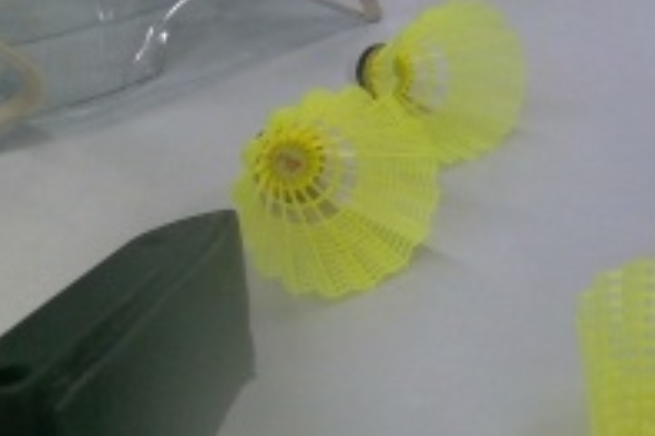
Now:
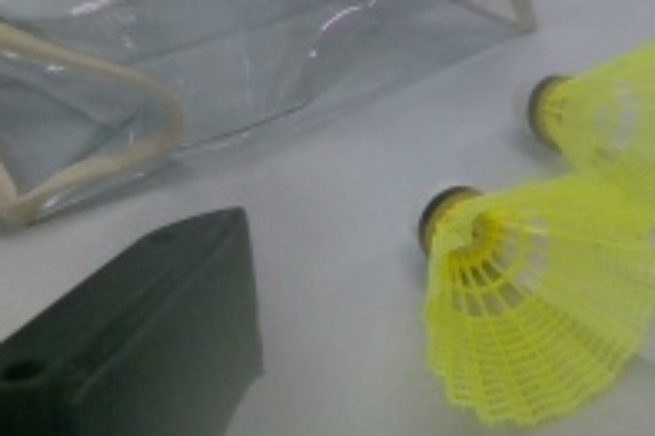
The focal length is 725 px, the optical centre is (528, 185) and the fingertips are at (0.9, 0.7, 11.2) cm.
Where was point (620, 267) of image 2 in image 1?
[407, 173]
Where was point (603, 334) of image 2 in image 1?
[398, 229]
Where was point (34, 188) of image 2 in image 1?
out of view
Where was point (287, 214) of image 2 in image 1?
[137, 163]
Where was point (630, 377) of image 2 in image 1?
[421, 263]
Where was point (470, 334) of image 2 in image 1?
[286, 234]
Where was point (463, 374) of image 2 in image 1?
[277, 260]
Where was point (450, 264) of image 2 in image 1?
[272, 185]
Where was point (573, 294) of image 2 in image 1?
[373, 202]
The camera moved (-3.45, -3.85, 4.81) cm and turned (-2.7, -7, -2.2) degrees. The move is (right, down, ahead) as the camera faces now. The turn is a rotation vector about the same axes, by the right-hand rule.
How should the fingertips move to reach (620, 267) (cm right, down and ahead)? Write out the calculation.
Match in image 1: (407, 173)
Lens distortion: small
With the camera's turn undone = (407, 173) rotated by (2.7, 7, 2.2) degrees = (498, 136)
Shift in y = 136 − 267 = -131 px
Pixels from centre = 136 − 185 = -49 px
Depth = (focal length × move down − pixels from centre × move ahead) / shift = (725 × (-3.85) − (-49) × 4.81) / (-131) = (-2791.25 − (-235.69)) / (-131) = -2555.56 / (-131) = 19.5 cm
Right of the camera = (x − centre x) × depth / focal length = (620 − 528) × 19.5 / 725 = 2.5 cm
Down from the camera = (y − centre y) × depth / focal length = (267 − 185) × 19.5 / 725 = 2.2 cm
From the fingertips = (right, down, depth) − fingertips = (2.5, 2.2, 19.5) − (0.9, 0.7, 11.2) = (1.6, 1.5, 8.3) cm
Between the fingers? no
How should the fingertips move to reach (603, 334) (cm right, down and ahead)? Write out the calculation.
Match in image 1: (398, 229)
Lens distortion: small
With the camera's turn undone = (398, 229) rotated by (2.7, 7, 2.2) degrees = (487, 191)
Shift in y = 191 − 334 = -143 px
Pixels from centre = 191 − 185 = 6 px
Depth = (focal length × move down − pixels from centre × move ahead) / shift = (725 × (-3.85) − 6 × 4.81) / (-143) = (-2791.25 − 28.86) / (-143) = -2820.11 / (-143) = 19.7 cm
Right of the camera = (x − centre x) × depth / focal length = (603 − 528) × 19.7 / 725 = 2.0 cm
Down from the camera = (y − centre y) × depth / focal length = (334 − 185) × 19.7 / 725 = 4.0 cm
From the fingertips = (right, down, depth) − fingertips = (2.0, 4.0, 19.7) − (0.9, 0.7, 11.2) = (1.1, 3.3, 8.5) cm
Between the fingers? no
